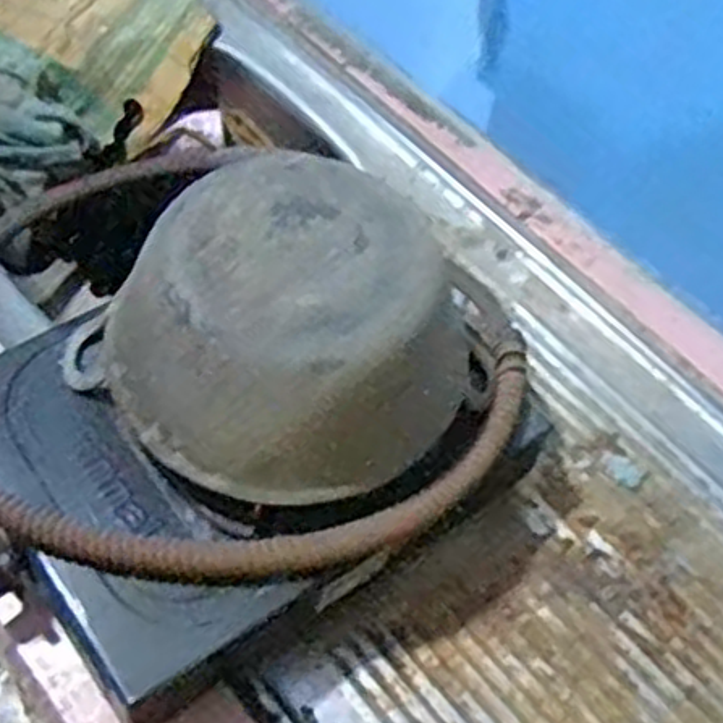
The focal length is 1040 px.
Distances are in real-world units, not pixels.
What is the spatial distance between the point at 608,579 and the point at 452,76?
48.9 centimetres

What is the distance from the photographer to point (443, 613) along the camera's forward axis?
0.756m

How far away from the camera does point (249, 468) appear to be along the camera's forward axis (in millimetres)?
630

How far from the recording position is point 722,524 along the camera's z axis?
0.820 meters

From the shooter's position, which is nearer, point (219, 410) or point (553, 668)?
point (219, 410)

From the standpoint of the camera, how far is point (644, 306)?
92.4 centimetres

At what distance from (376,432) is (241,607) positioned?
13.7 cm

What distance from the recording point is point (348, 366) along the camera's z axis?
2.008ft

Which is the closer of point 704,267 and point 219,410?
point 219,410

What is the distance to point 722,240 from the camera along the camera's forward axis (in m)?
0.894

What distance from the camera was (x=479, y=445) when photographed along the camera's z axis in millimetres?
704

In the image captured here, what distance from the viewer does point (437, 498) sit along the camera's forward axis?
69.1 cm

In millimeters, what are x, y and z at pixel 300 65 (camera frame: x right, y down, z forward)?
(-65, -308, 1071)

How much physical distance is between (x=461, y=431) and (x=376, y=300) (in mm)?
126

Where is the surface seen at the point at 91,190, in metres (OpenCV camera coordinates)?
(-0.268, -0.170, 1.008)

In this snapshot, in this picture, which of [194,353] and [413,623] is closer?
[194,353]

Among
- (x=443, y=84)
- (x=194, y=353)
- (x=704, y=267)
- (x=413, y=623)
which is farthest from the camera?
(x=443, y=84)

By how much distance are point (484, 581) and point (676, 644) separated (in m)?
0.141

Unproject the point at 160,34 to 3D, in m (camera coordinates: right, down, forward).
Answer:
(-0.214, -0.349, 1.087)

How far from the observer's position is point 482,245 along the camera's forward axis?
0.944m

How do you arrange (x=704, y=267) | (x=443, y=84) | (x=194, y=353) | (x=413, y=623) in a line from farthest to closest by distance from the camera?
(x=443, y=84) > (x=704, y=267) > (x=413, y=623) > (x=194, y=353)

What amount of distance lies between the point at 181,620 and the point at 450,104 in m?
0.585

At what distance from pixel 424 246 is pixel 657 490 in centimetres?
31.9
